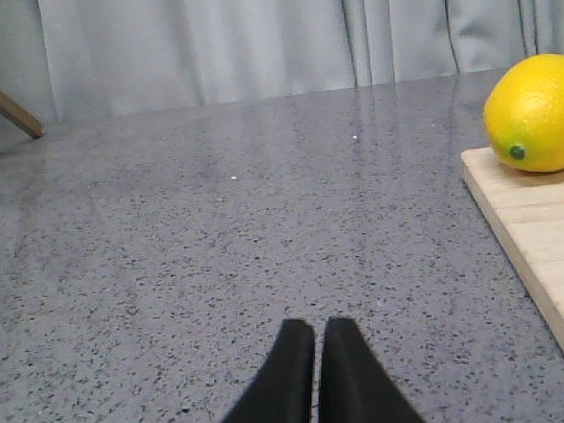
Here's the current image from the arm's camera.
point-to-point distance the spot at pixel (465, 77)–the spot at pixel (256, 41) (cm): 25
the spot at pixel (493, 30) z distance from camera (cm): 67
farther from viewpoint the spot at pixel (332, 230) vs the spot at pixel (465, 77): spot at pixel (465, 77)
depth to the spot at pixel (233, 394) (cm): 25
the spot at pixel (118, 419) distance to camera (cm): 25
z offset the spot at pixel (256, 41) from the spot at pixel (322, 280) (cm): 39
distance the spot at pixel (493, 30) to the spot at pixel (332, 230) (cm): 43
